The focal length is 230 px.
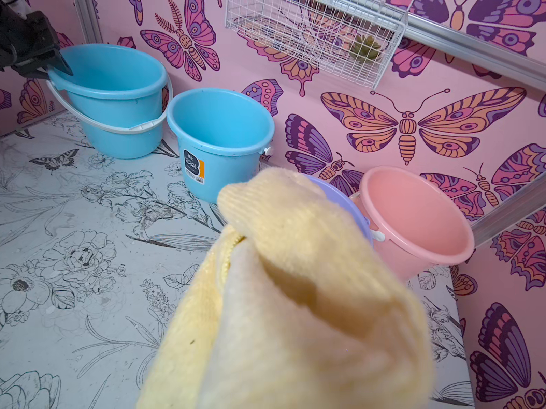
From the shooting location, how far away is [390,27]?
15.95 inches

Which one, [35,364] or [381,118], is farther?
[381,118]

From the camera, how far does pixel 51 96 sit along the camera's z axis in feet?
2.144

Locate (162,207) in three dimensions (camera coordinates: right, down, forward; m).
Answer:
(-0.251, 0.006, 0.517)

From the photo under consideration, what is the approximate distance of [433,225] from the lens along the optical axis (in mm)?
492

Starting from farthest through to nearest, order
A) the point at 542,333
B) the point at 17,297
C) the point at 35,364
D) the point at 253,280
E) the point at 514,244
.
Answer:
the point at 514,244
the point at 542,333
the point at 17,297
the point at 35,364
the point at 253,280

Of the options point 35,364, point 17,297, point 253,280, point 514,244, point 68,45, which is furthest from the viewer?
point 68,45

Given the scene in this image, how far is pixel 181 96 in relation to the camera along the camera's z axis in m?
0.474

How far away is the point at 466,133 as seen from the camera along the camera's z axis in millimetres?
497

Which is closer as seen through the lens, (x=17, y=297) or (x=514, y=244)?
(x=17, y=297)

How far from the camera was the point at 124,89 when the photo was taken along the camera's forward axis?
0.569m

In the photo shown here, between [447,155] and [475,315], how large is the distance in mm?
353

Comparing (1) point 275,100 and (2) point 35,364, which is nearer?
(2) point 35,364

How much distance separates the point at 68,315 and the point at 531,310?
0.811 metres

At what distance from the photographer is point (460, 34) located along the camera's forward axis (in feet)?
1.295

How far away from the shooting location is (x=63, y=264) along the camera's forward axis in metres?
0.397

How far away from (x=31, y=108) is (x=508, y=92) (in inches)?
44.34

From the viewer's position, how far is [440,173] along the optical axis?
0.567 m

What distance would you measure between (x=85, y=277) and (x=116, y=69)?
17.95 inches

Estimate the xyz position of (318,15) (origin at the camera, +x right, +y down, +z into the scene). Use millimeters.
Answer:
(93, -360, 467)

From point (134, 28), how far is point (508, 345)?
3.680 feet

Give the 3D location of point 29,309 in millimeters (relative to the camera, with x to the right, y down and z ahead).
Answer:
(-373, 151, 347)

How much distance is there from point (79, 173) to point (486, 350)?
95.8 centimetres
